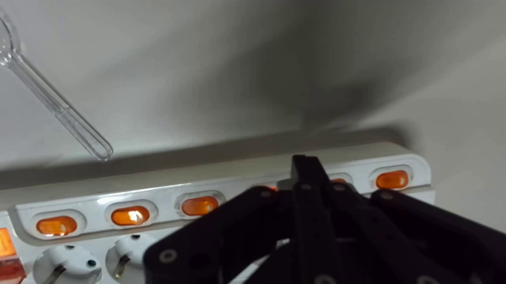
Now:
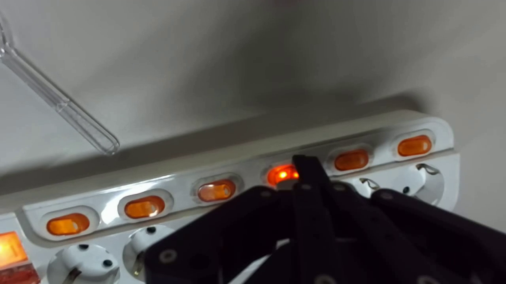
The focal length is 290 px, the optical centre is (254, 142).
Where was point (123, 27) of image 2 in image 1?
[126, 43]
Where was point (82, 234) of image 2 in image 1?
[69, 236]
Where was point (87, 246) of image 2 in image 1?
[73, 247]
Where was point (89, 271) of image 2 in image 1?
[73, 269]
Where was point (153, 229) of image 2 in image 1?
[138, 236]
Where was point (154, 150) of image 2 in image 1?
[145, 160]
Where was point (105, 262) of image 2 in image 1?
[89, 262]
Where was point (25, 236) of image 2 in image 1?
[15, 233]
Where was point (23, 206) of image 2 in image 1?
[16, 206]
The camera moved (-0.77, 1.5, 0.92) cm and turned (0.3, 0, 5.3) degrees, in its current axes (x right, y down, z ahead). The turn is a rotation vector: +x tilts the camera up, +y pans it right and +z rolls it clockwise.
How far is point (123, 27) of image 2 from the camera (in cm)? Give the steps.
In image 1: (126, 43)
Lens distortion: small
Corrected for the turn = (126, 43) rotated by (-0.3, 0, -5.3) degrees = (118, 57)
Parallax in y = 57 − 27 = 30 px
Pixels from centre = 57 − 142 = -85 px
Depth = (focal length × move down − pixels from centre × move ahead) / parallax = (290 × 1.5 − (-85) × 0.92) / 30 = (435 − (-78.2)) / 30 = 513.2 / 30 = 17.1 cm
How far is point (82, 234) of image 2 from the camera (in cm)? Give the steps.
In image 1: (69, 236)
Lens distortion: small
Corrected for the turn = (69, 236) rotated by (-0.3, 0, -5.3) degrees = (78, 254)
Parallax in y = 254 − 234 = 20 px
Pixels from centre = 254 − 142 = 112 px
Depth = (focal length × move down − pixels from centre × move ahead) / parallax = (290 × 1.5 − 112 × 0.92) / 20 = (435 − 103.04) / 20 = 331.96 / 20 = 16.6 cm
